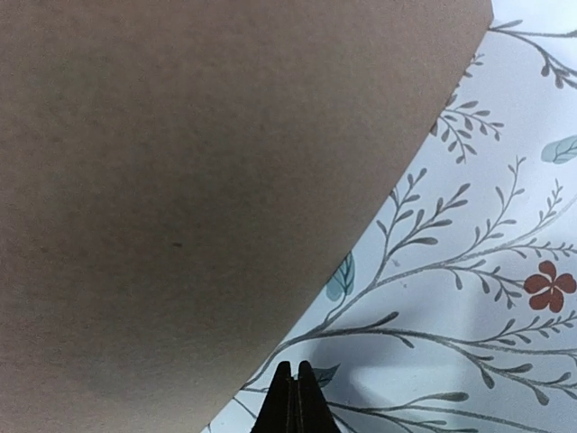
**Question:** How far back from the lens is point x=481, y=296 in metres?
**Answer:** approx. 0.071 metres

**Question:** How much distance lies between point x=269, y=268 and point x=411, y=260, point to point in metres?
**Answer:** approx. 0.042 metres

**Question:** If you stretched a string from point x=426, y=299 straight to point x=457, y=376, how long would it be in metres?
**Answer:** approx. 0.025 metres

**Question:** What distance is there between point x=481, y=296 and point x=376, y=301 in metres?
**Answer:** approx. 0.032 metres

